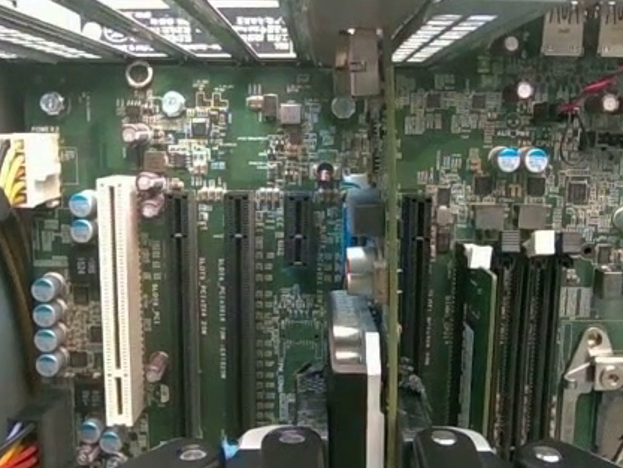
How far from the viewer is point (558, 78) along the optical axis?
0.636ft

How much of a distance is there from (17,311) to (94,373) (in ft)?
0.115

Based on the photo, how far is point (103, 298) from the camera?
0.202m

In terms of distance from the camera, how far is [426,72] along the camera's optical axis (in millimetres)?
199

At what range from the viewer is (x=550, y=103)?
0.196 metres

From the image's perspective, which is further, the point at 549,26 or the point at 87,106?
the point at 87,106

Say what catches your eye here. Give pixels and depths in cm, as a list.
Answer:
- motherboard [253,142]: 20.4 cm
- gpu [354,396]: 12.5 cm
- installed memory modules [477,353]: 19.7 cm

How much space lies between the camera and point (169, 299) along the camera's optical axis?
212 mm

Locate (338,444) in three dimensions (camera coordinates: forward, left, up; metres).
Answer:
(0.125, -0.006, -0.044)

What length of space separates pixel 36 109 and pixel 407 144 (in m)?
0.129

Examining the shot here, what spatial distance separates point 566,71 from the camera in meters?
0.193

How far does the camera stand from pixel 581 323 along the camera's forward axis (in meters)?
0.213

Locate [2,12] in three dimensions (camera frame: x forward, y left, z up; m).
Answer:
(0.117, 0.062, 0.045)

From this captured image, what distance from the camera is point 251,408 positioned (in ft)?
0.717

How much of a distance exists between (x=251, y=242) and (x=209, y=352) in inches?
1.73

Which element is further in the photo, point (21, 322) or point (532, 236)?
point (21, 322)

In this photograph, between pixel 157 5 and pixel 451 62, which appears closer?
pixel 157 5

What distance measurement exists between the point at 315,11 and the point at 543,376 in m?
0.165
